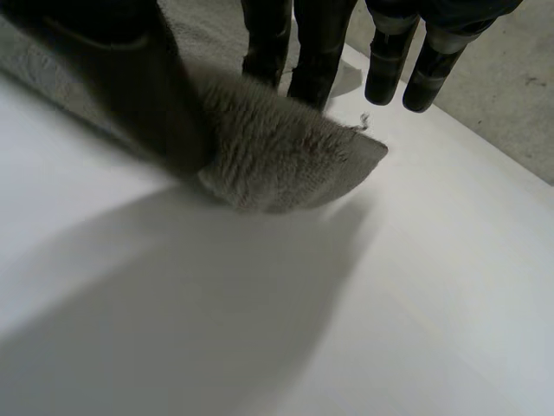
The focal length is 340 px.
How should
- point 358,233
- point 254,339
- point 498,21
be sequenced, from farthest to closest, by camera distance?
point 498,21 → point 358,233 → point 254,339

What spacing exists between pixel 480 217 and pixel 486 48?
0.305m

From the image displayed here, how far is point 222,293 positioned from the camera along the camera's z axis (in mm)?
239

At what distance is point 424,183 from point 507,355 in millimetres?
204

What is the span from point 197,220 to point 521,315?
32.8cm

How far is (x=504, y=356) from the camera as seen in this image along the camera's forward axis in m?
0.295

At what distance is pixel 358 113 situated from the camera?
18.63 inches

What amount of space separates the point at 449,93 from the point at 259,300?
53.9 centimetres

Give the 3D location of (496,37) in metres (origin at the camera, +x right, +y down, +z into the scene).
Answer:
(0.351, -0.264, 0.532)

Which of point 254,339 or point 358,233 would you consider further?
point 358,233

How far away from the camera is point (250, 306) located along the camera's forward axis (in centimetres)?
24.0

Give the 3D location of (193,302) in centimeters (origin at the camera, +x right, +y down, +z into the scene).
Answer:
(-5.4, 6.5, 22.8)

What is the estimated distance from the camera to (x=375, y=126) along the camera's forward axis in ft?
1.536

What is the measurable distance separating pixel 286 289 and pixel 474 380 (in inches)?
6.69

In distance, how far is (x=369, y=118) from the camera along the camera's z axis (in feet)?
1.558

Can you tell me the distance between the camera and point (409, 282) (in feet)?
1.010

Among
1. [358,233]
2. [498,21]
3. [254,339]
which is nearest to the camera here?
[254,339]

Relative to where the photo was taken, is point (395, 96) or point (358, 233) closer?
point (358, 233)

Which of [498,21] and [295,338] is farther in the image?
[498,21]

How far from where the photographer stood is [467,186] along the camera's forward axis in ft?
1.500

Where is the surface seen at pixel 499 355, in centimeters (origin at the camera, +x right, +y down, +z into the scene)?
(19.5, 13.1, 29.3)

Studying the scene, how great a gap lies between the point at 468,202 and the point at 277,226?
0.283 m

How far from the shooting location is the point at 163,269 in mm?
233
